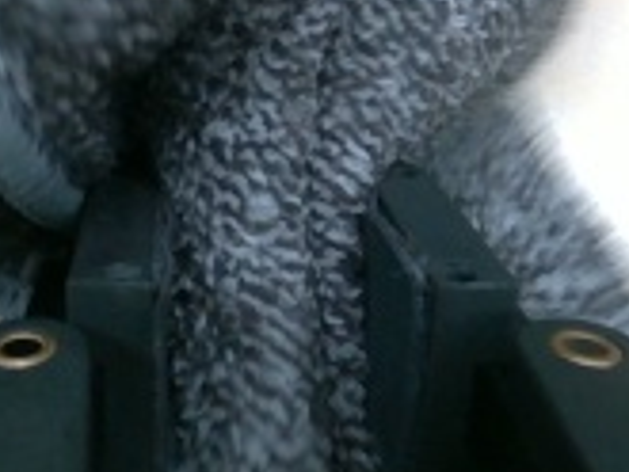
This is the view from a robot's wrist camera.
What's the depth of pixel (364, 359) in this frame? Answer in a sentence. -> Measured from the camera, pixel (364, 359) is 3 in away.
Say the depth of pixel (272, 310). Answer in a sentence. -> Pixel (272, 310) has a depth from the camera of 3 in.
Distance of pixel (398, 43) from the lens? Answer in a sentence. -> From where the picture was taken, pixel (398, 43) is about 4 in away.
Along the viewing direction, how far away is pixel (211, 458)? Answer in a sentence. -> The estimated depth of pixel (211, 458) from the camera is 3 in.
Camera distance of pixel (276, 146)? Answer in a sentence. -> Looking through the camera, pixel (276, 146) is about 3 in away.
